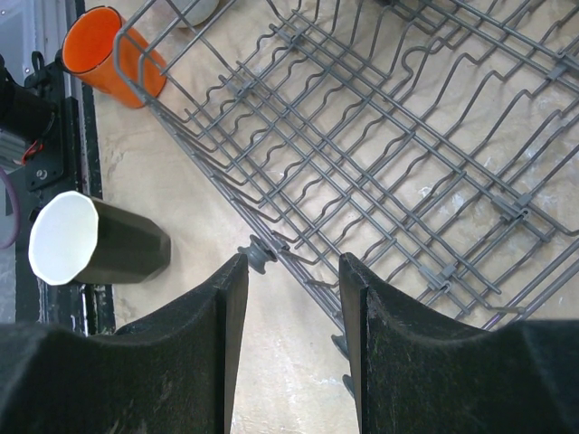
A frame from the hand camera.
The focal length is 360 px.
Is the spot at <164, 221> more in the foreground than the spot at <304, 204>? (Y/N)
N
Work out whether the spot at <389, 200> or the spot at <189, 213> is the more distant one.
The spot at <189, 213>
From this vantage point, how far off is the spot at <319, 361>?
Approx. 325 mm
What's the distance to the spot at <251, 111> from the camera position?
Approx. 400 mm
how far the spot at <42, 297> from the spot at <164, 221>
Approx. 195 mm
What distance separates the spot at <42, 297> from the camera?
Approx. 444 mm
